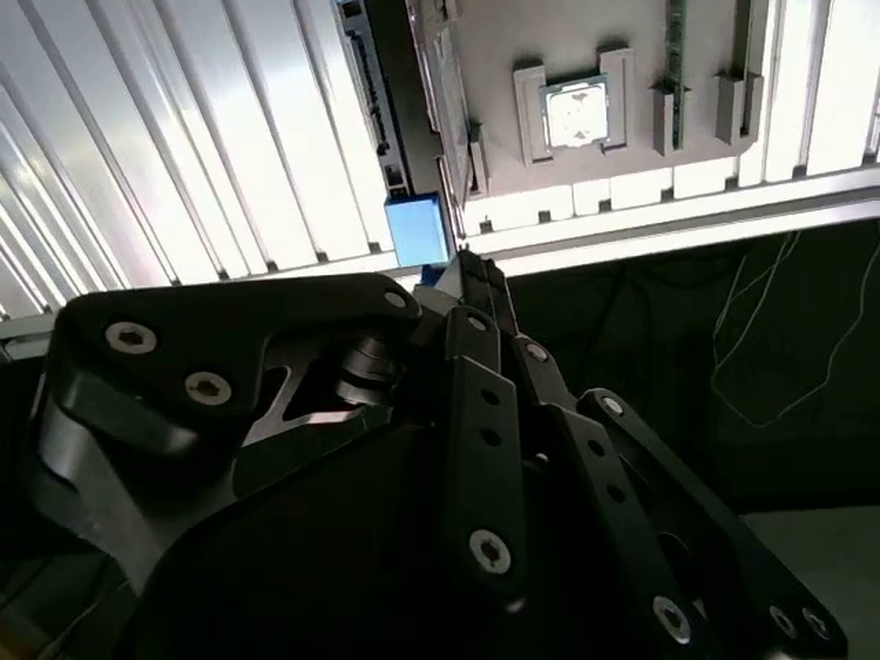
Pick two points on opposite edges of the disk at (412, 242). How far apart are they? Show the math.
Real span ≈ 2.0 cm
Opposite edges: (393, 246), (444, 236)
Span in the image = √((444 − 393)² + (246 − 236)²) = 52 px
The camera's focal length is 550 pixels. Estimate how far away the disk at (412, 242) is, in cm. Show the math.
Depth = focal length × real span ÷ span in the image = 550 × 2.0 ÷ 52 = 21.2 cm
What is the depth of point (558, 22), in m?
0.30
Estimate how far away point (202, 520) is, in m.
0.06
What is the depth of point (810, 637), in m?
0.08
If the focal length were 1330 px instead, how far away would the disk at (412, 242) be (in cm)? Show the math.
Depth = focal length × real span ÷ span in the image = 1330 × 2.0 ÷ 52 = 51.2 cm
